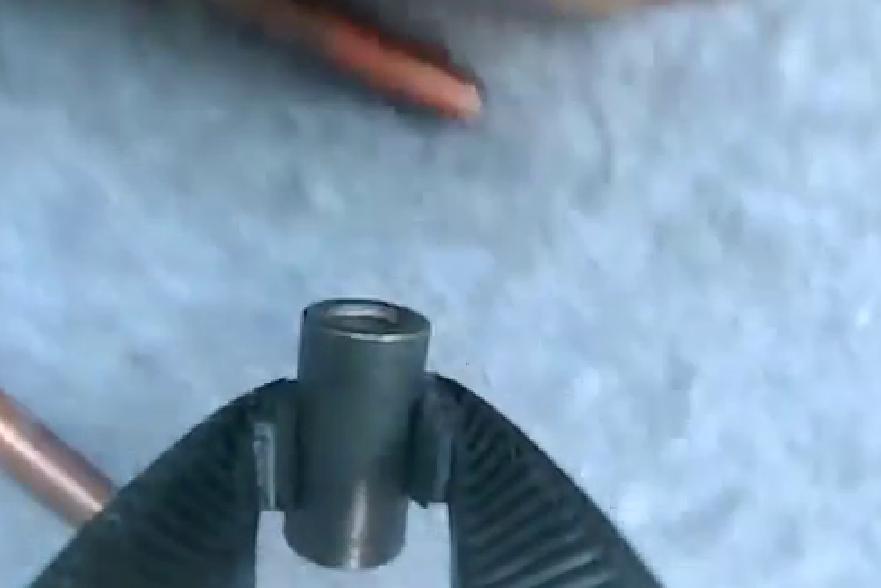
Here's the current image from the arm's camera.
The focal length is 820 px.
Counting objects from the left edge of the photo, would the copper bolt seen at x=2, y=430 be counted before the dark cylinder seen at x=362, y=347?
yes
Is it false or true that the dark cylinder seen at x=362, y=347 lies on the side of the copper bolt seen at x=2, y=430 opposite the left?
true
